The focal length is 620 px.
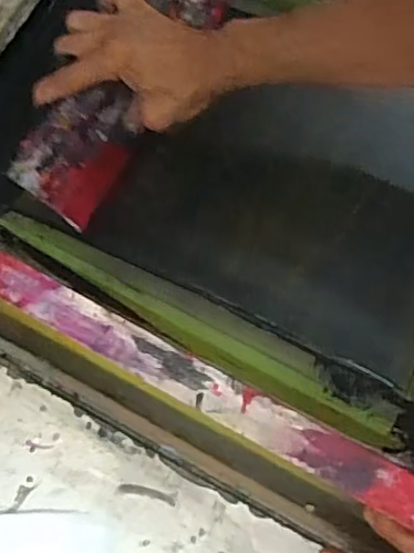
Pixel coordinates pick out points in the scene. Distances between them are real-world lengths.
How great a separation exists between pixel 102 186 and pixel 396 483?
0.301m

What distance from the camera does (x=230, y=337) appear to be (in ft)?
1.585

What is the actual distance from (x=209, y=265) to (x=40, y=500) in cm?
20.6

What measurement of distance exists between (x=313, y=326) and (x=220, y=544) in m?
0.163

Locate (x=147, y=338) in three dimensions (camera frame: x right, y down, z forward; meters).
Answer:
(-0.041, 0.041, 0.451)

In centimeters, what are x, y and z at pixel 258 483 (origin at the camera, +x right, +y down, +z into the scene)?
(3.8, 14.5, 47.5)

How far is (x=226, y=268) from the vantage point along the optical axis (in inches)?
19.84

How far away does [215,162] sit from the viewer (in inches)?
21.00

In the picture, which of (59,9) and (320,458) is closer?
(320,458)

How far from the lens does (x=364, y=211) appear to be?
503mm

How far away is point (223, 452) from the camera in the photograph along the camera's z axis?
482mm

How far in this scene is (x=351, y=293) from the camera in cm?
48.8

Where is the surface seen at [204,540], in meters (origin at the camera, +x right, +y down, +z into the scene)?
(-0.001, 0.179, 0.468)

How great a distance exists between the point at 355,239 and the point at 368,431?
14.3cm

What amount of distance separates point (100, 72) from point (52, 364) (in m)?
0.226

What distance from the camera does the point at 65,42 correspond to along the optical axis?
18.01 inches

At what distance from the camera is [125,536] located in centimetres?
47.2

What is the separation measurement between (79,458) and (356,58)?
0.346 metres

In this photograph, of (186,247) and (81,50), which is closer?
(81,50)

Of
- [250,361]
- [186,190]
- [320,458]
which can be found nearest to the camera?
[320,458]

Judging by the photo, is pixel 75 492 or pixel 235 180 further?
pixel 235 180

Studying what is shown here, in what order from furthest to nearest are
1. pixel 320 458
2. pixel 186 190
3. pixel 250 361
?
1. pixel 186 190
2. pixel 250 361
3. pixel 320 458

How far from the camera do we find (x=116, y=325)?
1.489 feet
